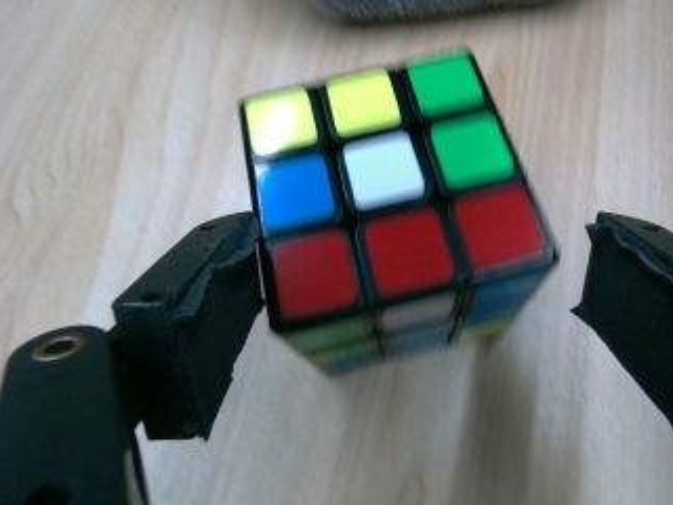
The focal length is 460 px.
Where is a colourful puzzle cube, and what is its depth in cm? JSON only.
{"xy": [409, 251], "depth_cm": 8.0}
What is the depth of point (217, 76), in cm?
18.1
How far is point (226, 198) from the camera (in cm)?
15.9
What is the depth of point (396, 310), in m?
0.081
